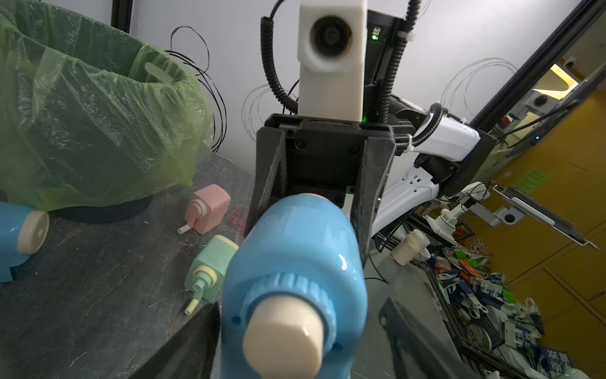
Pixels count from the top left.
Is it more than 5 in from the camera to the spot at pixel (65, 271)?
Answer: yep
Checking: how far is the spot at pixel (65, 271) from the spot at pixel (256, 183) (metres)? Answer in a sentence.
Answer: The actual distance between the spot at pixel (65, 271) and the spot at pixel (256, 183) is close to 0.352 m.
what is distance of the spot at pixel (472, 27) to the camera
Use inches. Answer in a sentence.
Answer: The camera is separated from the spot at pixel (472, 27) by 20.9 in.
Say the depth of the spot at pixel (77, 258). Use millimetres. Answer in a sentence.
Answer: Looking through the camera, the spot at pixel (77, 258) is about 306 mm away.
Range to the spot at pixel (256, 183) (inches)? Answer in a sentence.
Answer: From the lens, the spot at pixel (256, 183) is about 5.2 in away.
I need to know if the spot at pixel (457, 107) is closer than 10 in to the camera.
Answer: nope
